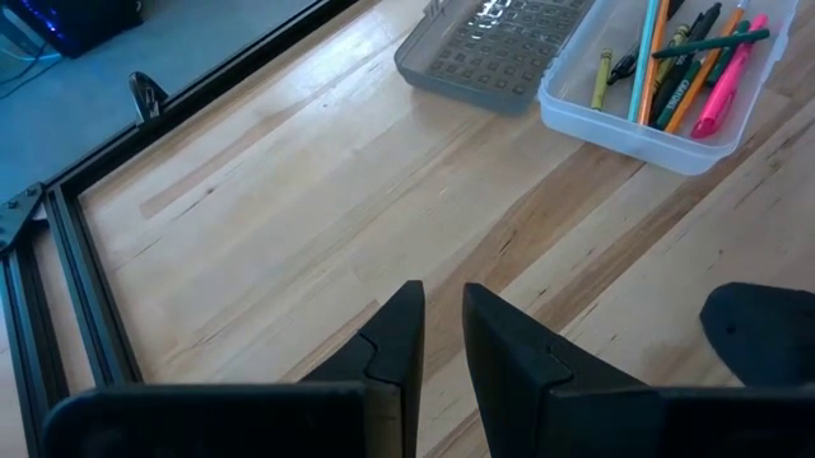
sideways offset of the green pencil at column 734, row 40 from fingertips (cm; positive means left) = -23.6
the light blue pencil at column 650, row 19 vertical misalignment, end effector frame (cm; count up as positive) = 10.6
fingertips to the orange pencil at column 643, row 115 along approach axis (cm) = 22.1
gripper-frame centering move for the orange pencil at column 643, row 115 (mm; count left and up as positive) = -163, 34
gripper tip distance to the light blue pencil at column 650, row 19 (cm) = 35.2
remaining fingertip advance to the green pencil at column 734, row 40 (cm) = 24.8
